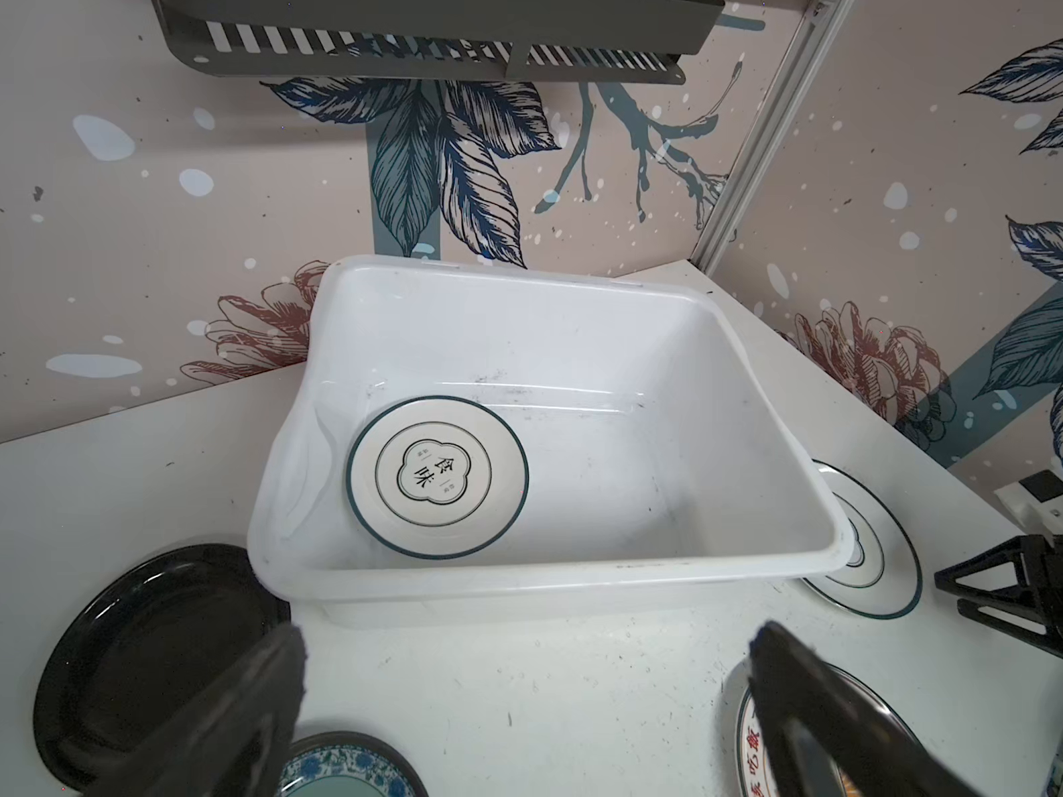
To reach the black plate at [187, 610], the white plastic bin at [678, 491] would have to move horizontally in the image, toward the left.
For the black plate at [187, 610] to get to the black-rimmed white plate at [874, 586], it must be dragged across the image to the right.
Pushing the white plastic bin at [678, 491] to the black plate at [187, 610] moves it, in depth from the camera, closer
